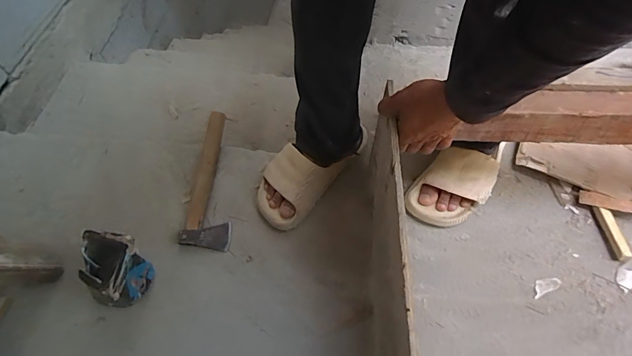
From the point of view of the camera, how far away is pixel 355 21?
1.791 ft

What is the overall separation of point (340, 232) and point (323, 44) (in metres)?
0.355

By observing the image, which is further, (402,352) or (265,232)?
(265,232)

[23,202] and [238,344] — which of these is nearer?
[238,344]

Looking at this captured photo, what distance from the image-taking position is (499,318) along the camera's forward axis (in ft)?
2.082

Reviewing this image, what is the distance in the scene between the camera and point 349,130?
0.732 metres

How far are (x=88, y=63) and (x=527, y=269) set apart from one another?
137.8cm

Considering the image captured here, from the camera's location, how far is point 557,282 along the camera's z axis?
2.176 ft

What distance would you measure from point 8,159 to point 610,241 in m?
1.307

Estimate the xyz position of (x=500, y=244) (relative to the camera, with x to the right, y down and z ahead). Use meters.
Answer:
(0.342, 0.124, 0.702)

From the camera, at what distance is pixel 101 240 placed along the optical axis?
0.601m

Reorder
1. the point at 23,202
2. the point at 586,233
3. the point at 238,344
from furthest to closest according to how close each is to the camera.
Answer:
the point at 23,202 > the point at 586,233 > the point at 238,344

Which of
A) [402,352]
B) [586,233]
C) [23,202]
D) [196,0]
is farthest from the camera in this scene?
[196,0]

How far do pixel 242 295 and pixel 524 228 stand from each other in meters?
0.544

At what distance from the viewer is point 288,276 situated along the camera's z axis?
2.268 feet

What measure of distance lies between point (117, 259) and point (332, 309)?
366 millimetres

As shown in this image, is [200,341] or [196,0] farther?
[196,0]

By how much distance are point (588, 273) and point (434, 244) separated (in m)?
0.261

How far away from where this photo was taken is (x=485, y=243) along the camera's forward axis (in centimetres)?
70.3

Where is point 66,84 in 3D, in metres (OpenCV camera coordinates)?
(-0.779, -0.291, 1.127)

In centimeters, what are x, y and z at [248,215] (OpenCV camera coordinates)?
(-13.9, 7.7, 75.2)

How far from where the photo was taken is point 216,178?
79.1 centimetres

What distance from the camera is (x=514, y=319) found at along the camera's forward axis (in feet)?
2.080
